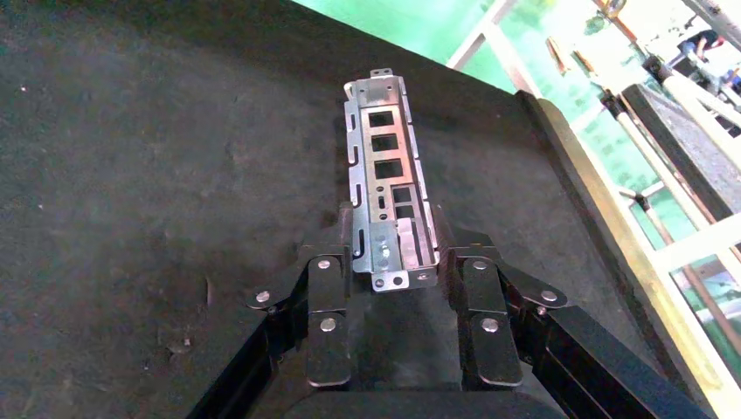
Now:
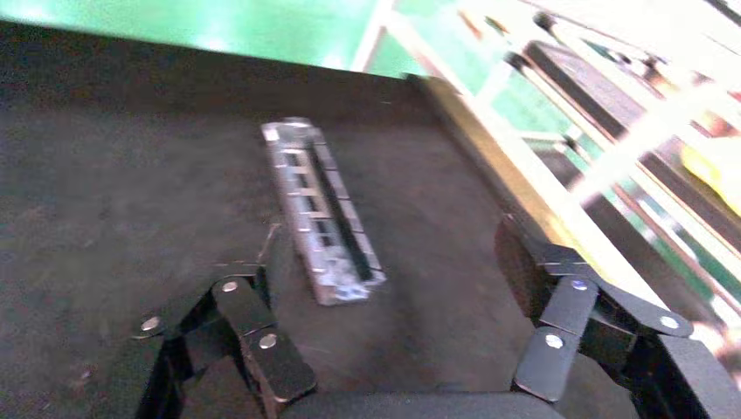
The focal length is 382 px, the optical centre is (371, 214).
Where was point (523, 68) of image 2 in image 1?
[618, 111]
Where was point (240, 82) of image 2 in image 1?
[365, 61]
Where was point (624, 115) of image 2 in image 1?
[725, 190]
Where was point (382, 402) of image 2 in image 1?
on the gripper
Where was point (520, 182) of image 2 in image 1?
[624, 234]
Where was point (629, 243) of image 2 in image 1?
hidden
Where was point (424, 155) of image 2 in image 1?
[531, 181]
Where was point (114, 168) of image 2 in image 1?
[240, 122]
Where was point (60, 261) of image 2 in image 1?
[177, 208]
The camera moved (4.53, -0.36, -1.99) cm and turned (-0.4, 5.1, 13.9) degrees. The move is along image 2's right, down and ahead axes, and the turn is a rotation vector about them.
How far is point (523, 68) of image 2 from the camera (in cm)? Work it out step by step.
Match in image 1: (618, 111)
Lens distortion: small
With the camera's turn undone = (618, 111) rotated by (0.4, -5.1, -13.9) degrees = (543, 63)
Shift in x = 543 - 523 = 20 px
Pixels from centre = 543 - 371 = 172 px
Depth = (focal length · move right - pixels from centre · move ahead) / shift = (382 · 4.53 - 172 · (-1.99)) / 20 = (1730.46 - (-342.28)) / 20 = 2072.74 / 20 = 103.6 cm
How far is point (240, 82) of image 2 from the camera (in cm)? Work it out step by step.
Match in image 1: (365, 61)
Lens distortion: small
With the camera's turn undone = (365, 61) rotated by (0.4, -5.1, -13.9) degrees = (294, 67)
Shift in x = 294 - 240 = 54 px
Pixels from centre = 294 - 371 = -77 px
Depth = (focal length · move right - pixels from centre · move ahead) / shift = (382 · 4.53 - (-77) · (-1.99)) / 54 = (1730.46 - 153.23) / 54 = 1577.23 / 54 = 29.2 cm
